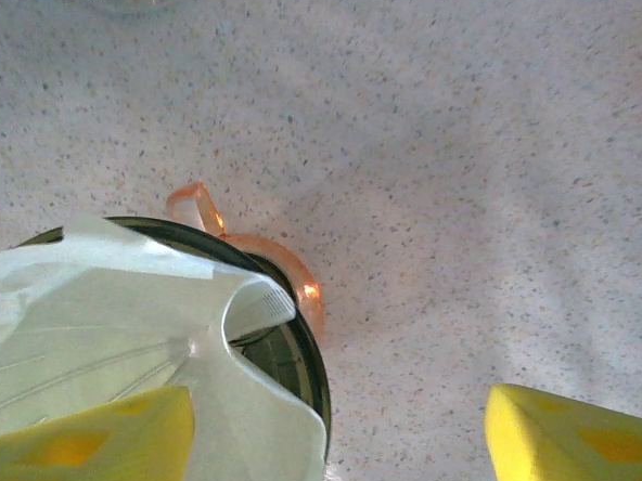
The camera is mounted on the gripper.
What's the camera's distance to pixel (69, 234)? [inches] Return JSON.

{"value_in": 4.1}

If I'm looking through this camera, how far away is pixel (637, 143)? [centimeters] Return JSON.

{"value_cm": 28.1}

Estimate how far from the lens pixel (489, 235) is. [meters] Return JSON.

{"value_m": 0.278}

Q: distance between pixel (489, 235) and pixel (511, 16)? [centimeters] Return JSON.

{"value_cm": 14.7}

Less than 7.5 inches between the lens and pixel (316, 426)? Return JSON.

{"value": true}

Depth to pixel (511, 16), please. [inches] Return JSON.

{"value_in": 11.0}

